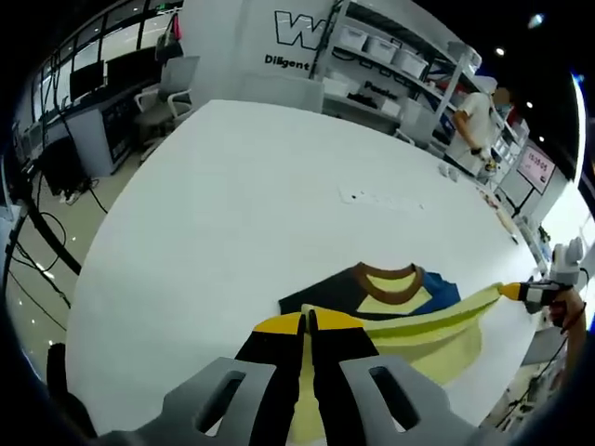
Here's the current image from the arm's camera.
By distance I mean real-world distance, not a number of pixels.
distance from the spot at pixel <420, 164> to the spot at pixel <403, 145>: 183 mm
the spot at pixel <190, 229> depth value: 258 mm
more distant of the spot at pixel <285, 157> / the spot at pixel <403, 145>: the spot at pixel <403, 145>
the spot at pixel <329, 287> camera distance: 251 mm
